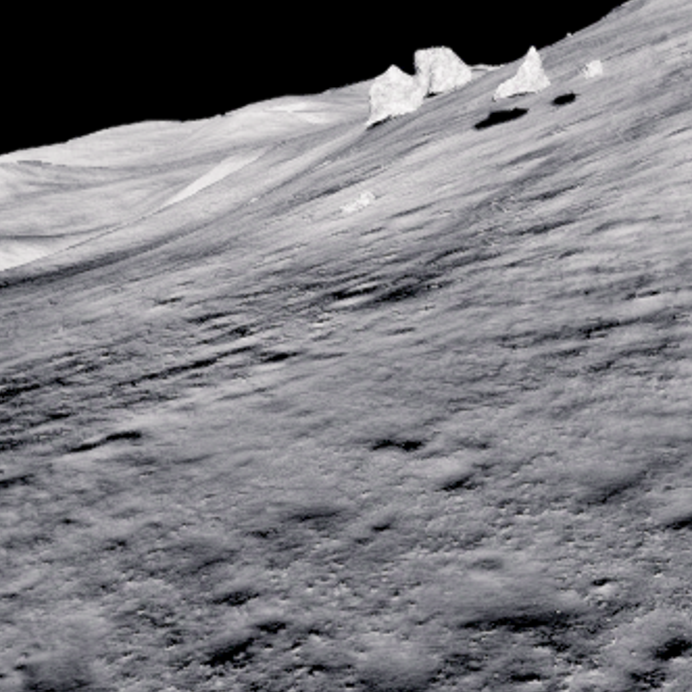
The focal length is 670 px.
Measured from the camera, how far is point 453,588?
798 cm

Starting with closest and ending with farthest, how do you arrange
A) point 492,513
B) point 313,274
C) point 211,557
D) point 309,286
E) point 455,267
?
point 492,513 → point 211,557 → point 455,267 → point 309,286 → point 313,274

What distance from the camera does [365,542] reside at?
30.7 ft

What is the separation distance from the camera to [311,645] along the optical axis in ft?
25.3

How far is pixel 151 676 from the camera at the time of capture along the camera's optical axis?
7.92 meters

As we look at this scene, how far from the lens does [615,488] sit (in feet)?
29.3

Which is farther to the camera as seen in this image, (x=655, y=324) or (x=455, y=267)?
(x=455, y=267)

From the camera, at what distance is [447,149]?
40.1m

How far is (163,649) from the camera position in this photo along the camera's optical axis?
8.34 metres

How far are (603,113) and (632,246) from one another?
1770cm

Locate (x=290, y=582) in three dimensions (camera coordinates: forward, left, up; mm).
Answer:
(8949, 754, -3187)

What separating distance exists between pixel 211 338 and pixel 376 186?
19.5 metres

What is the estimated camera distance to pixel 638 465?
926cm

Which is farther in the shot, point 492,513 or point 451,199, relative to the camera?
point 451,199

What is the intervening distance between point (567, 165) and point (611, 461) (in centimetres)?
2040

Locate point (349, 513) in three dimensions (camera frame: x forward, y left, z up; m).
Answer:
(10.21, -0.04, -2.57)

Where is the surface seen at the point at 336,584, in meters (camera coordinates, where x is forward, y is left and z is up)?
(8.65, 0.13, -3.10)

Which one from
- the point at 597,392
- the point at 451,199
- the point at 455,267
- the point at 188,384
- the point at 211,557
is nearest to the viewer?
the point at 211,557

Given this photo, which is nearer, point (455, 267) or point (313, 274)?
point (455, 267)

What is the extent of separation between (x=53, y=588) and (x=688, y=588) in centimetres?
894

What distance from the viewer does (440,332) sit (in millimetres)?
16552

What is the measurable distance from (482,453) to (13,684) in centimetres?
735

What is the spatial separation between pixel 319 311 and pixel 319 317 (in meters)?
0.67
